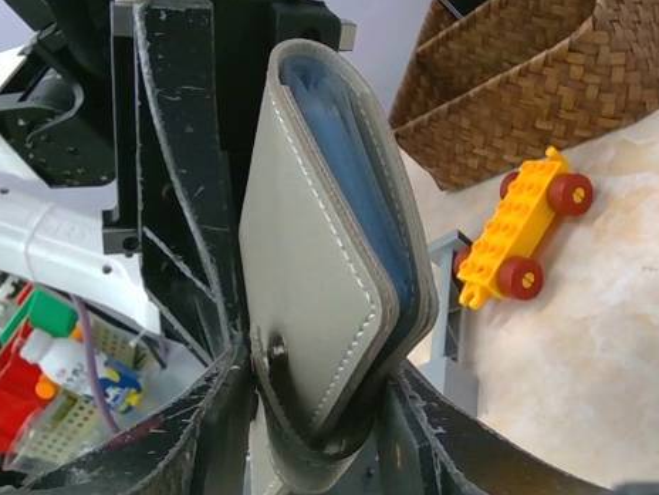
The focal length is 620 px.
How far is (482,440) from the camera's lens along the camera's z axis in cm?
8.8

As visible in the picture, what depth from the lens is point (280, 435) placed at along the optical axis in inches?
5.32

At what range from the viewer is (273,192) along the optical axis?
136mm

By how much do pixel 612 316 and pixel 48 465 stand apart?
83.2 centimetres

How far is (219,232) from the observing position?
178 millimetres

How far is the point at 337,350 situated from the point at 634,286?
0.920 feet

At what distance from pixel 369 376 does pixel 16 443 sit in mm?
898

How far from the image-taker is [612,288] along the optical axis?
1.139ft

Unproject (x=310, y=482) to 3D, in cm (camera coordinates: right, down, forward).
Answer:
(-0.4, 5.1, 13.0)

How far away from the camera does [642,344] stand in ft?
1.024

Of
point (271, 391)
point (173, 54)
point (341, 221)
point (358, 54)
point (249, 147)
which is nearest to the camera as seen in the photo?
point (341, 221)

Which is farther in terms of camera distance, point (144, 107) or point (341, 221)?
point (144, 107)

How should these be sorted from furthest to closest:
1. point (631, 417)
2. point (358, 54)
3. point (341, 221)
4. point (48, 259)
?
point (358, 54) → point (48, 259) → point (631, 417) → point (341, 221)

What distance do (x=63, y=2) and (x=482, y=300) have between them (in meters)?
0.287

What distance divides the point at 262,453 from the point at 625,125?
14.38 inches

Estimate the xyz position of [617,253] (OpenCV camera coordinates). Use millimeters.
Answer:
(168, 4, 358)

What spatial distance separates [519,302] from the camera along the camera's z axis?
15.66 inches

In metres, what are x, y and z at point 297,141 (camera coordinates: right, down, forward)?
(-0.006, -0.020, 0.119)

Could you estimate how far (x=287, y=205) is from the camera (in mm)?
128

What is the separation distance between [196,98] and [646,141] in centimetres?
31.8

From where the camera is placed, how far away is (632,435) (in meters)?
0.289

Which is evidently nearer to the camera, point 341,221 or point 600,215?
point 341,221

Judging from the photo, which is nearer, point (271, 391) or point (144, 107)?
point (271, 391)
